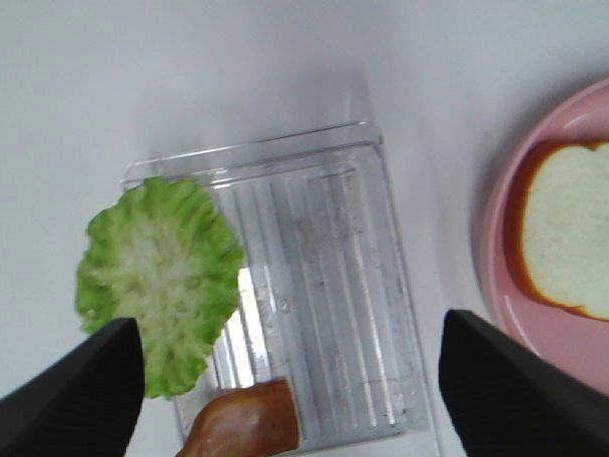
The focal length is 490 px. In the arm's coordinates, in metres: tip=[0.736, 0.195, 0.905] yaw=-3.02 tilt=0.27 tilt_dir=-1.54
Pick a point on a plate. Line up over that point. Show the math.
Plate: pixel (573, 341)
Spot straight below the gripper: (273, 244)
Error right in the image ≈ 0.180 m
Error up in the image ≈ -0.053 m
Image right, in the arm's axes = (cos(yaw), sin(yaw)) = (cos(-3.02), sin(-3.02)) = (-0.993, -0.121)
Image up, in the arm's axes = (-sin(yaw), cos(yaw)) = (0.121, -0.993)
Move = error right × image right + error up × image up = 0.180 × (-0.993, -0.121) + (-0.053) × (0.121, -0.993) = (-0.185, 0.031) m
Goal = tip + move = (0.736, 0.195) + (-0.185, 0.031) = (0.551, 0.226) m
Distance to move = √((-0.185)² + 0.031²) = 0.188 m
Lined up already (within 0.02 m)? 0.188 ≥ 0.02, so no
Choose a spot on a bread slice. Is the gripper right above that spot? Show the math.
Bread slice: pixel (557, 210)
Spot straight below the gripper: (273, 244)
Error right in the image ≈ 0.154 m
Error up in the image ≈ 0.025 m
Image right, in the arm's axes = (cos(yaw), sin(yaw)) = (cos(-3.02), sin(-3.02)) = (-0.993, -0.121)
Image up, in the arm's axes = (-sin(yaw), cos(yaw)) = (0.121, -0.993)
Move = error right × image right + error up × image up = 0.154 × (-0.993, -0.121) + 0.025 × (0.121, -0.993) = (-0.150, -0.043) m
Goal = tip + move = (0.736, 0.195) + (-0.150, -0.043) = (0.586, 0.152) m
Distance to move = √((-0.150)² + (-0.043)²) = 0.156 m
Lined up (within 0.02 m)? 0.156 ≥ 0.02, so no
